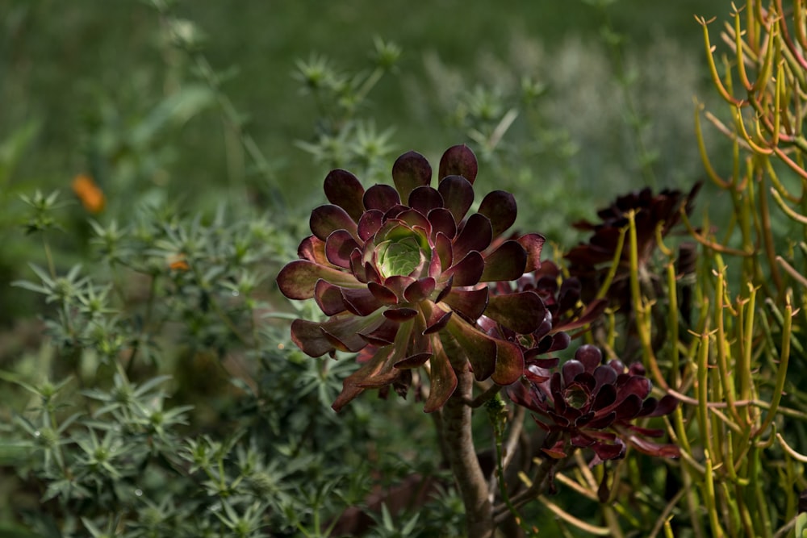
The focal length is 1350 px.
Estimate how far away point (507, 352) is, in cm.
90.4
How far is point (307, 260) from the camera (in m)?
0.94
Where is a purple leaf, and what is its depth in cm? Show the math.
Position in the image: (307, 278)
Edges: (277, 280), (355, 277)
Span in the image = √((355 − 277)² + (280 − 277)²) = 78 px
True span ≈ 5.5 cm
Distance = focal length × true span / span in the image = 1350 × 5.5 / 78 = 95.2 cm
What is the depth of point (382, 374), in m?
0.92
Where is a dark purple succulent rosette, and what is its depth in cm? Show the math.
Position in the image: (412, 276)
Edges: (279, 273), (533, 269)
Span in the image = √((533 − 279)² + (273 − 269)²) = 254 px
True span ≈ 17.3 cm
Distance = focal length × true span / span in the image = 1350 × 17.3 / 254 = 91.9 cm
